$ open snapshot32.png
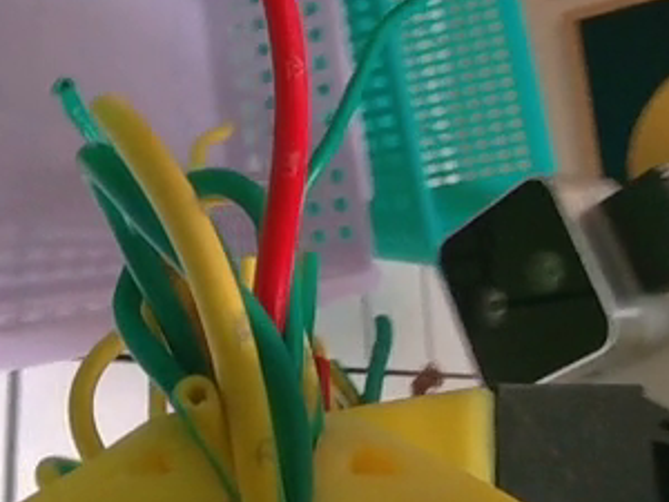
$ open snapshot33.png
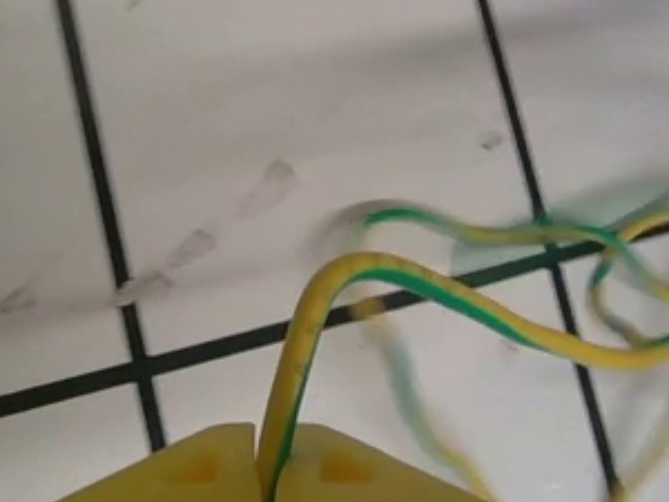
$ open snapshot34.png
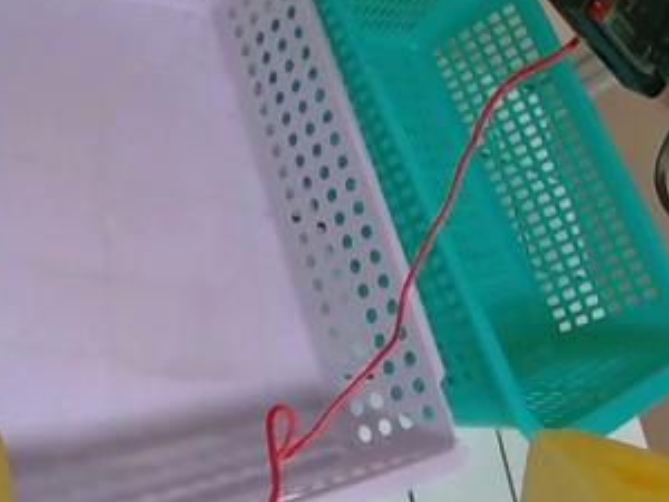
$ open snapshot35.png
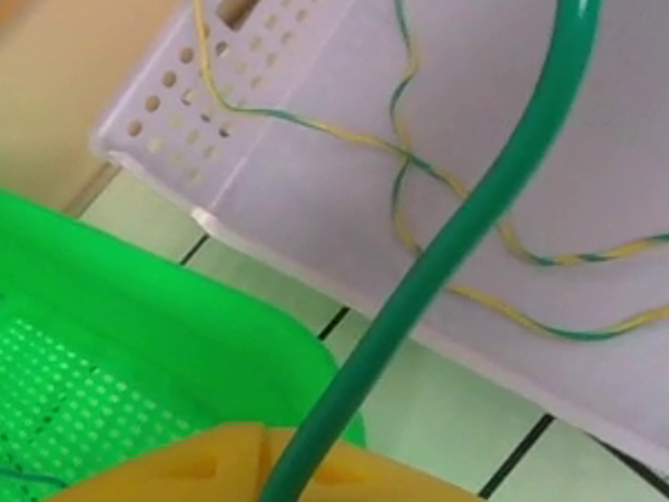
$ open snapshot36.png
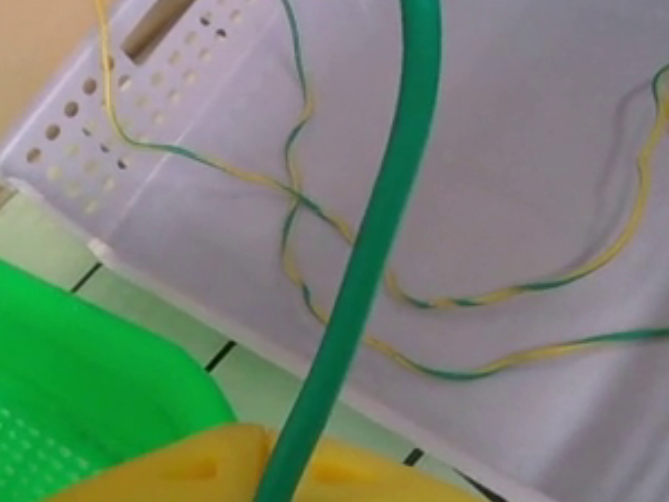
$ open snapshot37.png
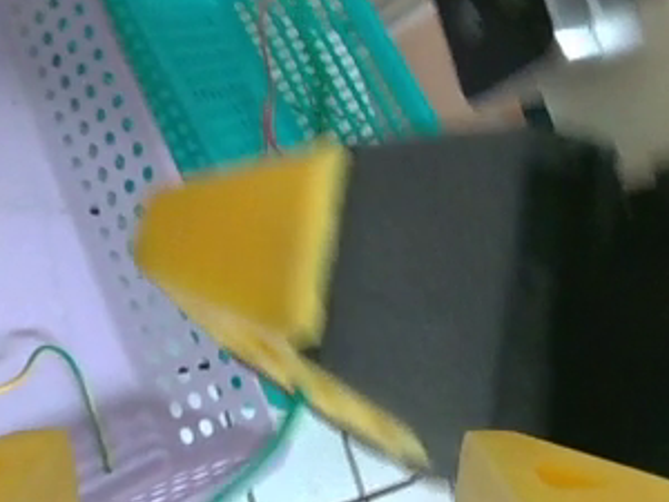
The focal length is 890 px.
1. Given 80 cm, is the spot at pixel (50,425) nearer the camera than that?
yes
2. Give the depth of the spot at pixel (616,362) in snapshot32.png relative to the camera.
around 19.7 cm
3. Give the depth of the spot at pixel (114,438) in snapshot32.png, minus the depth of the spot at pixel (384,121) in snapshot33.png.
18.4 cm
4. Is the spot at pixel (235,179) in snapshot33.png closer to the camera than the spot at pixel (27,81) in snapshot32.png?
yes
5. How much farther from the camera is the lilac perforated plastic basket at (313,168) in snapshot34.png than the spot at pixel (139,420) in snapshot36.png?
20.3 cm
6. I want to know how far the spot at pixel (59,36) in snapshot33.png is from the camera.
around 17.2 cm
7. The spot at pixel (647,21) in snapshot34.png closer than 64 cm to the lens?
yes
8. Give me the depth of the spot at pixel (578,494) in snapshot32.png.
around 13.3 cm
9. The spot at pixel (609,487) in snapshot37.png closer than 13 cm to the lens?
yes
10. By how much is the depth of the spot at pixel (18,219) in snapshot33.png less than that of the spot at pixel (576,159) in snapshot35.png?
19.8 cm
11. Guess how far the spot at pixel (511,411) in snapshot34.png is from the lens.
around 47.5 cm
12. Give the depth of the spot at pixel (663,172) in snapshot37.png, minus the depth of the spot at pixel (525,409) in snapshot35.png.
-16.7 cm
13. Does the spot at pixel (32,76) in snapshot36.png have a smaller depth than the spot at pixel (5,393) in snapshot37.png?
no
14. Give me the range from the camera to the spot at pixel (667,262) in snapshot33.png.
around 22.7 cm
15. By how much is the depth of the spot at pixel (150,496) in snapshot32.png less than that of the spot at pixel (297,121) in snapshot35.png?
38.0 cm
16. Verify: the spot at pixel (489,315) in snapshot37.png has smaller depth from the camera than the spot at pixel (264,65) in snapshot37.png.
yes
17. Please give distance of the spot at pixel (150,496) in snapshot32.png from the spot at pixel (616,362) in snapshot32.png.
around 14.2 cm
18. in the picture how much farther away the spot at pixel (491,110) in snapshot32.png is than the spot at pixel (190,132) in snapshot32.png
around 22.1 cm
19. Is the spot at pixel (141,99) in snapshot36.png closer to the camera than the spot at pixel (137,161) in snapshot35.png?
no
